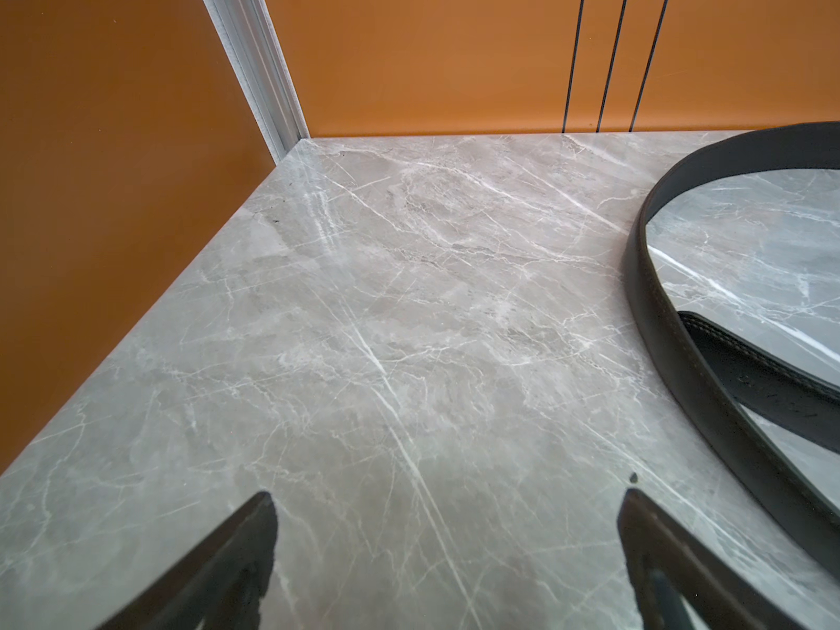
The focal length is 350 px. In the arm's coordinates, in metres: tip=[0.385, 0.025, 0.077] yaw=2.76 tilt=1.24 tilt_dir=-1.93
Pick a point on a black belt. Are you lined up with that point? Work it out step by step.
Black belt: at (791, 403)
Going straight down, the gripper lands at: (460, 562)
Gap right in the image ≈ 0.149 m
Gap up in the image ≈ 0.050 m
Image right, in the arm's axes = (cos(yaw), sin(yaw)) = (cos(2.76), sin(2.76)) = (-0.928, 0.372)
Image up, in the arm's axes = (-sin(yaw), cos(yaw)) = (-0.372, -0.928)
Move = gap right × image right + gap up × image up = 0.149 × (-0.928, 0.372) + 0.050 × (-0.372, -0.928) = (-0.157, 0.009) m
Target = tip + move = (0.385, 0.025) + (-0.157, 0.009) = (0.228, 0.034) m
Distance to move = √((-0.157)² + 0.009²) = 0.157 m
Lined up (within 0.02 m)? 0.157 ≥ 0.02, so no
